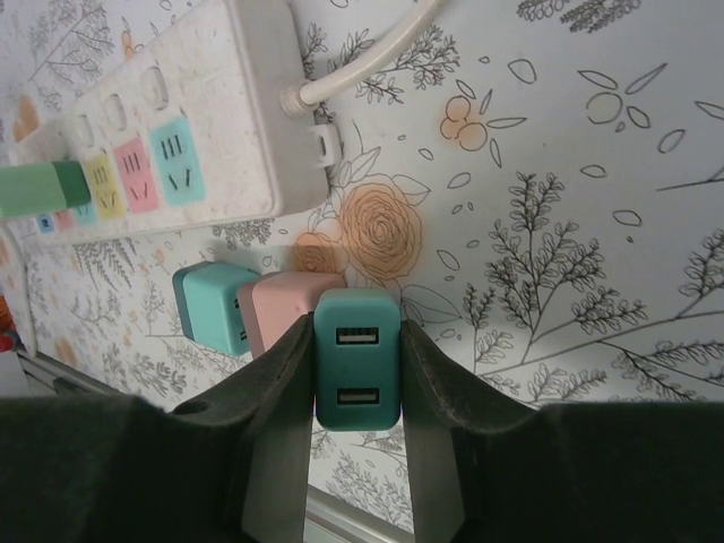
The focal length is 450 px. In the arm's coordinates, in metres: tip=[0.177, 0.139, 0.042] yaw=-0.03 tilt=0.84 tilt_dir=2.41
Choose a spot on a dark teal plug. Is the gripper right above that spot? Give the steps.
Dark teal plug: pixel (355, 375)
Spot straight below the gripper: (411, 298)
Gap right in the image ≈ 0.014 m, after correcting for the viewing angle (in raw pixels, the point is left of the landing spot)
Gap up in the image ≈ -0.004 m
Image right, in the arm's axes = (cos(yaw), sin(yaw)) = (cos(-0.03), sin(-0.03)) = (1.000, -0.030)
Image up, in the arm's axes = (-sin(yaw), cos(yaw)) = (0.030, 1.000)
Move = gap right * image right + gap up * image up = 0.014 * (1.000, -0.030) + (-0.004) * (0.030, 1.000) = (0.014, -0.004) m
Goal = tip + move = (0.177, 0.139) + (0.014, -0.004) = (0.191, 0.135) m
Length of the move = sqrt(0.014^2 + (-0.004)^2) = 0.015 m
Lined up (within 0.02 m)? 0.015 < 0.02, so yes
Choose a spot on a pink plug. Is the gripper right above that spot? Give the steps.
Pink plug: pixel (296, 302)
Spot straight below the gripper: (411, 298)
Gap right in the image ≈ -0.036 m
Gap up in the image ≈ -0.003 m
Image right, in the arm's axes = (cos(yaw), sin(yaw)) = (cos(-0.03), sin(-0.03)) = (1.000, -0.030)
Image up, in the arm's axes = (-sin(yaw), cos(yaw)) = (0.030, 1.000)
Move = gap right * image right + gap up * image up = -0.036 * (1.000, -0.030) + (-0.003) * (0.030, 1.000) = (-0.036, -0.002) m
Goal = tip + move = (0.177, 0.139) + (-0.036, -0.002) = (0.141, 0.137) m
Length of the move = sqrt((-0.036)^2 + (-0.002)^2) = 0.036 m
Lined up (within 0.02 m)? 0.036 >= 0.02, so no
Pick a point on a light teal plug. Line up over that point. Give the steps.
Light teal plug: pixel (209, 306)
Spot straight below the gripper: (411, 298)
Gap right in the image ≈ -0.099 m
Gap up in the image ≈ -0.024 m
Image right, in the arm's axes = (cos(yaw), sin(yaw)) = (cos(-0.03), sin(-0.03)) = (1.000, -0.030)
Image up, in the arm's axes = (-sin(yaw), cos(yaw)) = (0.030, 1.000)
Move = gap right * image right + gap up * image up = -0.099 * (1.000, -0.030) + (-0.024) * (0.030, 1.000) = (-0.100, -0.021) m
Goal = tip + move = (0.177, 0.139) + (-0.100, -0.021) = (0.077, 0.118) m
Length of the move = sqrt((-0.100)^2 + (-0.021)^2) = 0.102 m
Lined up before moving (within 0.02 m)? 0.102 >= 0.02, so no
